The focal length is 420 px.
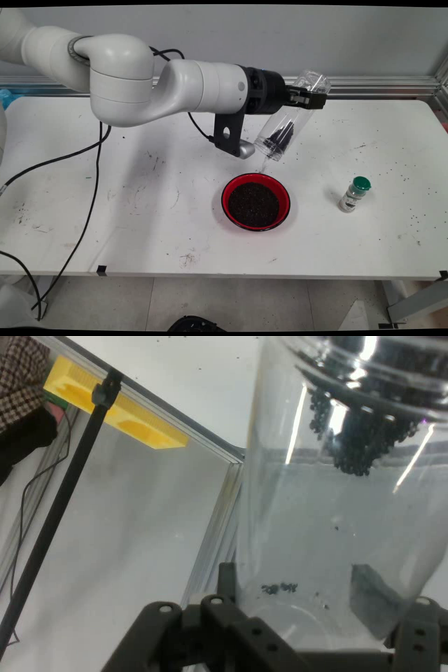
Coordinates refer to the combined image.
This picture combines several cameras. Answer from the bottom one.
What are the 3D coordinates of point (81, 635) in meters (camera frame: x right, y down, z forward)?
(-0.447, 0.413, 1.341)

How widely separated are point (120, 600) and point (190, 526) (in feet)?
1.062

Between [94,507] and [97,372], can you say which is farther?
[94,507]

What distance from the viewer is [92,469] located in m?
1.719

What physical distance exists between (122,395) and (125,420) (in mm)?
97

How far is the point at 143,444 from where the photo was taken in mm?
1544

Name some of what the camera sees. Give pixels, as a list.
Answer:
- clear bottle [342, 512]

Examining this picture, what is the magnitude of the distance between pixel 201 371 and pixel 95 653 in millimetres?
991

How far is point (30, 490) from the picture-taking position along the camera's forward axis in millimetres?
1734

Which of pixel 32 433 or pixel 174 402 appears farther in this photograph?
pixel 32 433

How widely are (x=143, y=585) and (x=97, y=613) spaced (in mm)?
209

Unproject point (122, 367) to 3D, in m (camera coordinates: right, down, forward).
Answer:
(-0.155, -0.209, 0.649)

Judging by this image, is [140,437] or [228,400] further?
[140,437]

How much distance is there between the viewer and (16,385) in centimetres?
126.6

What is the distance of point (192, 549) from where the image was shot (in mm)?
1160

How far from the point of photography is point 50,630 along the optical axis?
4.789 feet

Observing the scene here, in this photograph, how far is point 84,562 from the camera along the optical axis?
1.484 m

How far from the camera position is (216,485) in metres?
1.192
